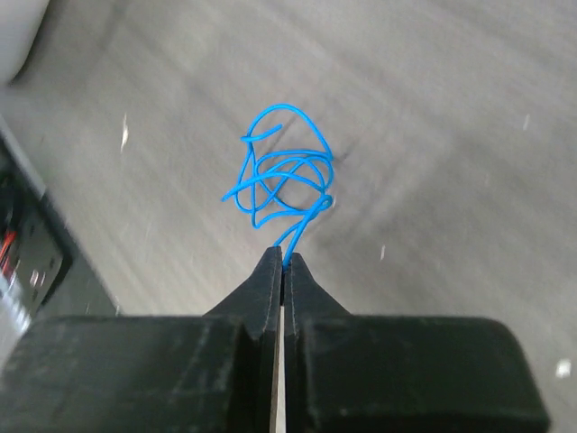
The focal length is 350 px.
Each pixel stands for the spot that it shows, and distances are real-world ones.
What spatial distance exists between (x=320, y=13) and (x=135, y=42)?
140mm

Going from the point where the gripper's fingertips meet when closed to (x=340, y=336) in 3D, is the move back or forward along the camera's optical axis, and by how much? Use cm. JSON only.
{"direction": "back", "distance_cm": 11.6}

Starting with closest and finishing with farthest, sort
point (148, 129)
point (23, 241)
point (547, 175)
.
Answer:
1. point (547, 175)
2. point (148, 129)
3. point (23, 241)

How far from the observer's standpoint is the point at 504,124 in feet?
0.459

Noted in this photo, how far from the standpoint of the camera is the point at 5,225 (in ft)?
0.983

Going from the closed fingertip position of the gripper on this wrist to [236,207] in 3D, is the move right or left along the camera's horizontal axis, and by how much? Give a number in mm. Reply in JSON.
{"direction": "left", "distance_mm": 28}

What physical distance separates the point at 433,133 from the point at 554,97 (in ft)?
0.145

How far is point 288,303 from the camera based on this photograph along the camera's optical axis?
92 millimetres

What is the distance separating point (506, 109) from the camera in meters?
0.139

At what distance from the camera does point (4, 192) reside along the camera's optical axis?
299 mm

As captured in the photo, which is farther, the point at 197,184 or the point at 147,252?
the point at 147,252

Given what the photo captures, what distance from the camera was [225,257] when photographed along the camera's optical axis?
8.26 inches

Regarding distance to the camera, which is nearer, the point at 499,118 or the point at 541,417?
the point at 541,417

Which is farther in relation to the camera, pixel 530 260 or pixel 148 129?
pixel 148 129

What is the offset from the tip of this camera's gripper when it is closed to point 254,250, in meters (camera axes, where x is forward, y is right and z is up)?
(0.050, -0.017, -0.001)

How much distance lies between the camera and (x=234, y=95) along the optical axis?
20.3 cm

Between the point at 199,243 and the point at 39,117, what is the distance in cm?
21.0

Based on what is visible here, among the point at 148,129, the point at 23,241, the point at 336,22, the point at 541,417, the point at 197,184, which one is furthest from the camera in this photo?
the point at 23,241

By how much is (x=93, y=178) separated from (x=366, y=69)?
21.8 centimetres

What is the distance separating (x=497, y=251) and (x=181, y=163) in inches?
7.09

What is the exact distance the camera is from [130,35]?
9.63 inches

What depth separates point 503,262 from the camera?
141 millimetres

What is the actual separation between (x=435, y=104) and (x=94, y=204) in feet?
0.810

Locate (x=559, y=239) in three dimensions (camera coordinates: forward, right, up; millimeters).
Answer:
(132, 102, -9)

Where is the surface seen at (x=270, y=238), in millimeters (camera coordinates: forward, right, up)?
(194, -10, -12)

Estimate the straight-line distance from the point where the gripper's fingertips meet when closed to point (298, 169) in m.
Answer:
0.056

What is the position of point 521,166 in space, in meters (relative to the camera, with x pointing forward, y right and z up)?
(0.138, 0.091, 0.020)
